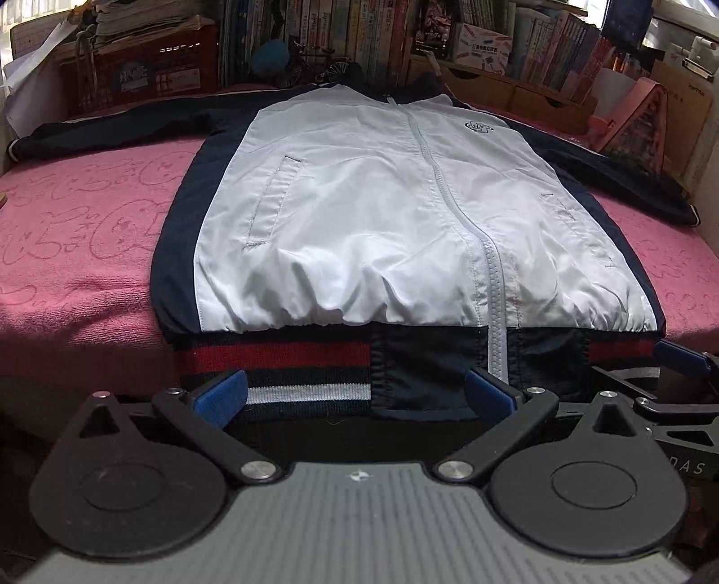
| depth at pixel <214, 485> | 0.05 metres |
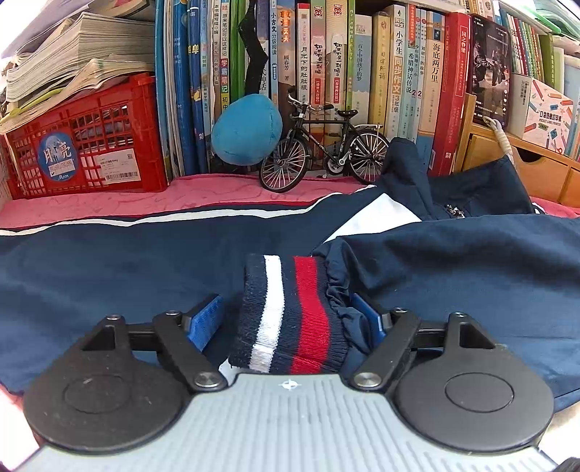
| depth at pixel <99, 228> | 0.20 metres |
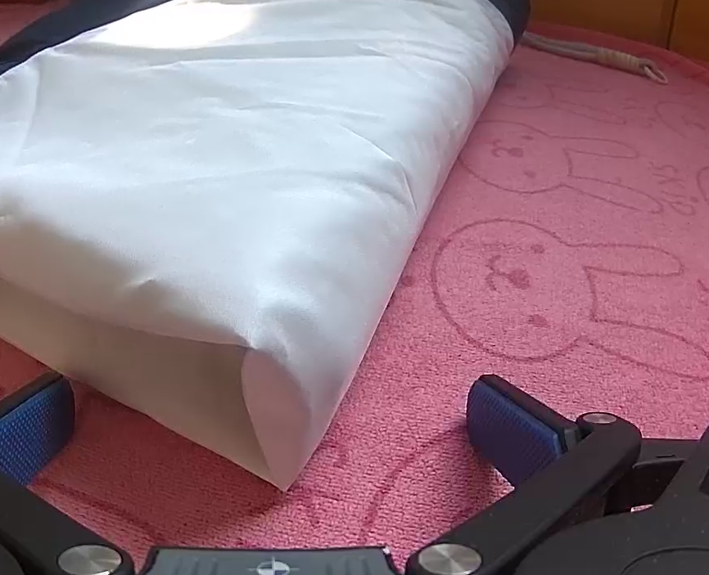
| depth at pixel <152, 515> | 0.13 metres |
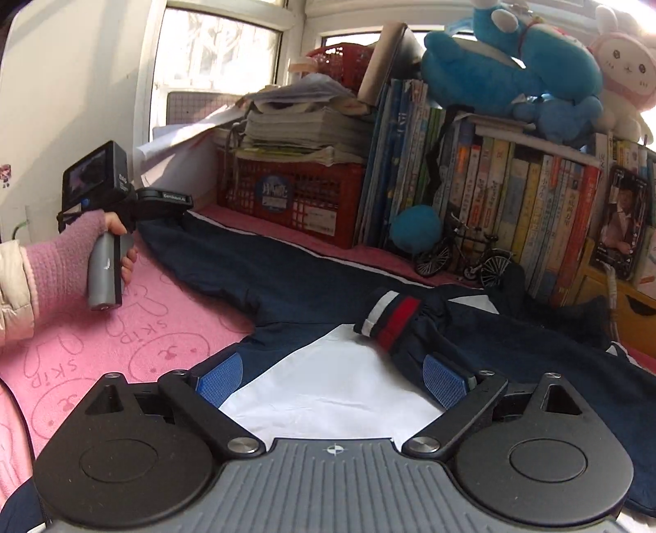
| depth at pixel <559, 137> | 0.32 metres |
